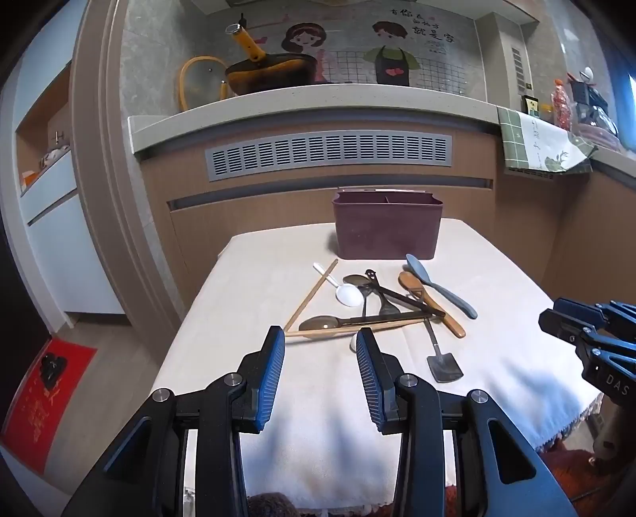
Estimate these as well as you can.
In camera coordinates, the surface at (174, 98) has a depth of 56.6 centimetres.
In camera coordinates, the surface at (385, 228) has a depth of 39.0 centimetres.
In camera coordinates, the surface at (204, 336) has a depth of 29.1 centimetres.
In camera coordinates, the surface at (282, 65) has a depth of 50.2 centimetres.
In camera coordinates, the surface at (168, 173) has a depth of 49.6 centimetres.
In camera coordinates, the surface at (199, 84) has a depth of 65.3 centimetres.
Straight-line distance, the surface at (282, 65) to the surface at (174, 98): 39.3 centimetres.
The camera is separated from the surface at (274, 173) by 51.9 centimetres.
